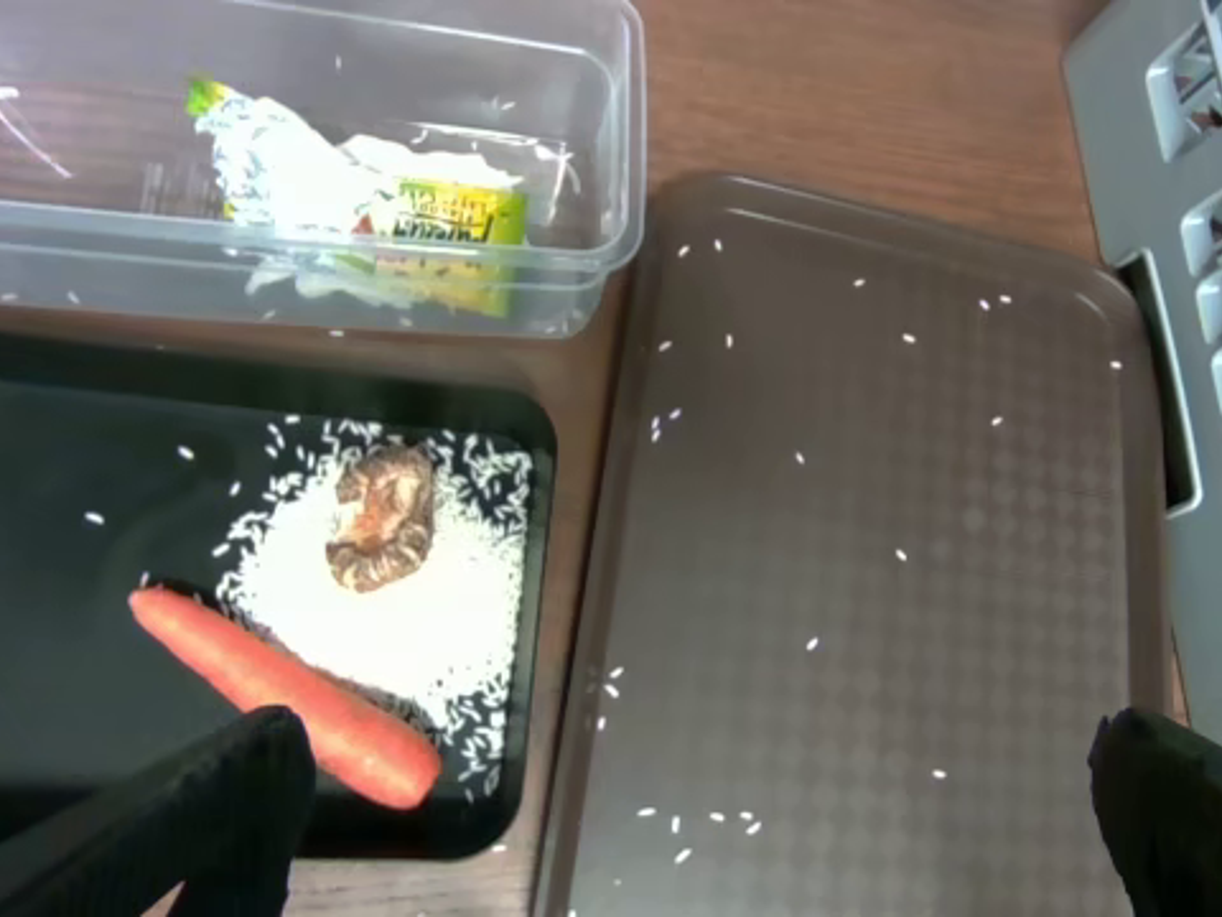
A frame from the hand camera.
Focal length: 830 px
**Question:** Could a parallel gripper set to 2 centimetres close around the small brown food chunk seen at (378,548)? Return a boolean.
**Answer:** false

